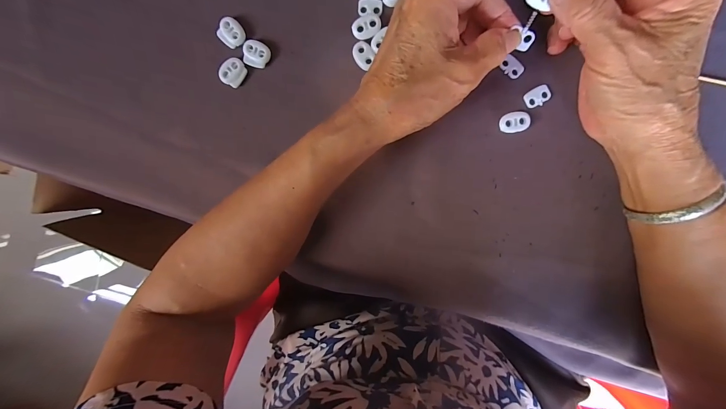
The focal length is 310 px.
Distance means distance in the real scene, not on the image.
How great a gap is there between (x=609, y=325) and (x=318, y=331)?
275 mm

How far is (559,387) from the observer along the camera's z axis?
0.352 m

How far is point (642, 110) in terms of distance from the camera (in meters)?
0.178

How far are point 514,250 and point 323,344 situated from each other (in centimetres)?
22.5

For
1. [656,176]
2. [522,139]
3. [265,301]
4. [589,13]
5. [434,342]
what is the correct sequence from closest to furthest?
[589,13]
[656,176]
[522,139]
[434,342]
[265,301]

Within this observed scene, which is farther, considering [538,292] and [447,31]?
[538,292]

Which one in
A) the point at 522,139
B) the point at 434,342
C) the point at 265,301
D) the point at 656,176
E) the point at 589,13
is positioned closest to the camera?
the point at 589,13

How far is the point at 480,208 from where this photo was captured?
0.849ft

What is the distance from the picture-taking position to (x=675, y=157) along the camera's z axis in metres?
0.188

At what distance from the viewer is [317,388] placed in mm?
259

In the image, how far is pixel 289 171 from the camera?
0.702 ft

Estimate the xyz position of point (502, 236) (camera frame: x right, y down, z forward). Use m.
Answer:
(0.116, 0.027, 0.262)

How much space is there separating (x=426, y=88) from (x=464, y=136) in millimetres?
81

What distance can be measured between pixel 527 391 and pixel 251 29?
43.4cm

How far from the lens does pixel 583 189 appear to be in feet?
0.819

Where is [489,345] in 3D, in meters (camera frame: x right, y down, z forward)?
(0.143, 0.159, 0.353)

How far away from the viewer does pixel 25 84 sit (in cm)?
28.7

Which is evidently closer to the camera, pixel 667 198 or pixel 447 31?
pixel 447 31

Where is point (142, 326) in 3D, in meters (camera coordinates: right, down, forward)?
(-0.156, 0.087, 0.223)

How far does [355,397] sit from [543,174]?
0.230 metres

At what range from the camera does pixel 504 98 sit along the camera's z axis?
24.4cm

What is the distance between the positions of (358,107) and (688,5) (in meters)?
0.181

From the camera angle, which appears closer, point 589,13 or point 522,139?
point 589,13
